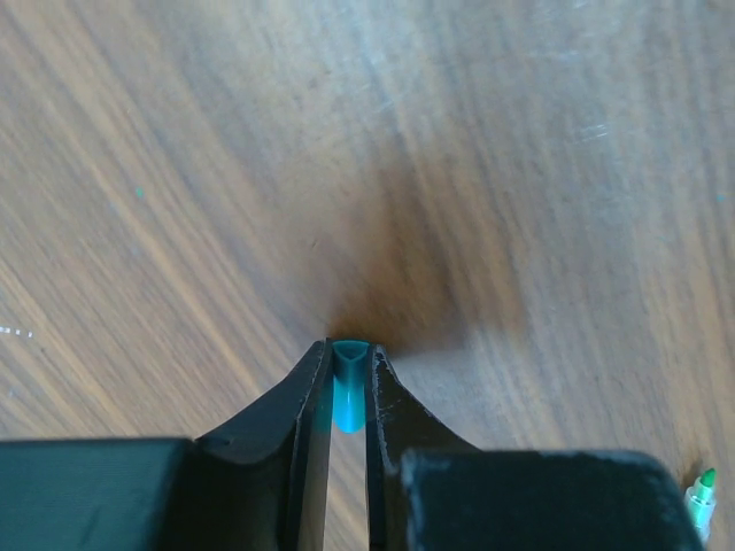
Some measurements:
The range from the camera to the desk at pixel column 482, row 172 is 0.120 m.
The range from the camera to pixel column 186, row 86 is 0.125 m.
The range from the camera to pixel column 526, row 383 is 0.145 m.
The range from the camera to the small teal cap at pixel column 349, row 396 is 0.137 m.
